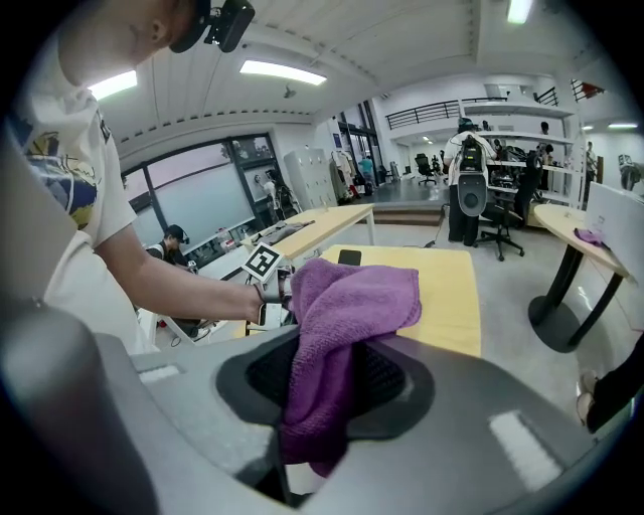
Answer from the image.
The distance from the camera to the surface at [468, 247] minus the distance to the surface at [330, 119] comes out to -2.11 meters.
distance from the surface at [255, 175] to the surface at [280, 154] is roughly 0.72 meters
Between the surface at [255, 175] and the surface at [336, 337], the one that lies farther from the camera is the surface at [255, 175].
